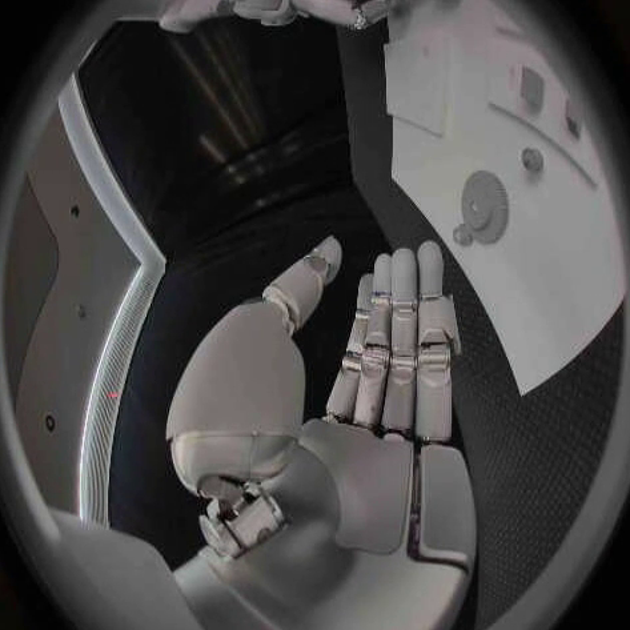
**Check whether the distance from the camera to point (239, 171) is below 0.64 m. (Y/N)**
N

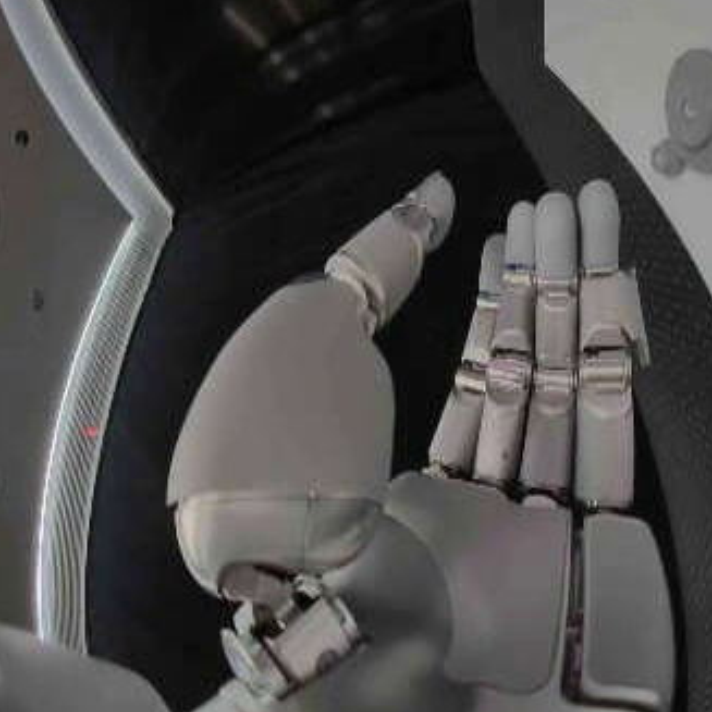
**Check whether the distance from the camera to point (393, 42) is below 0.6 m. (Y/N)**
N

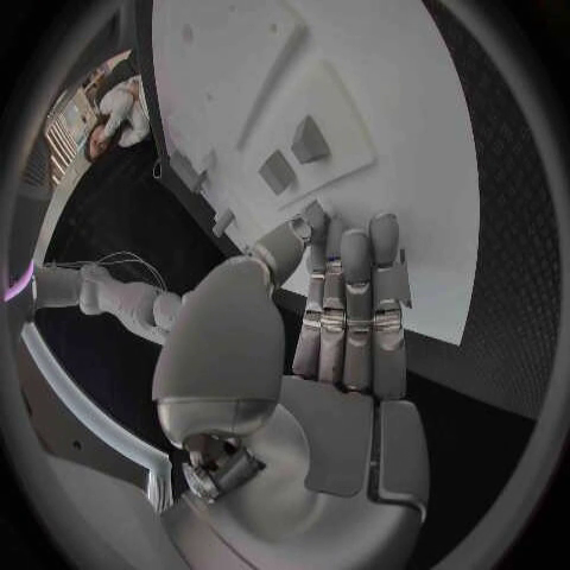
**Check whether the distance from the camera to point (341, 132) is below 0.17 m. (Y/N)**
Y

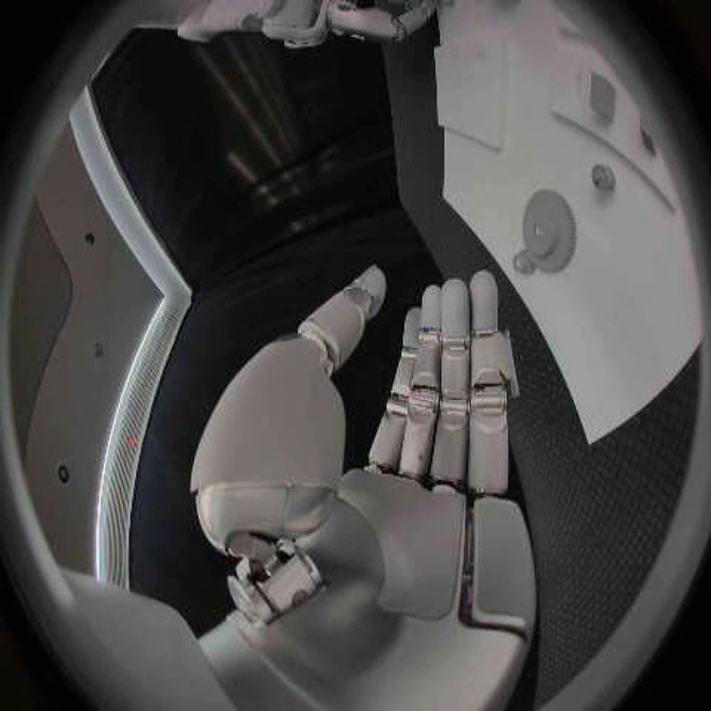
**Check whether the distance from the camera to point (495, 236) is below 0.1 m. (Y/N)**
N

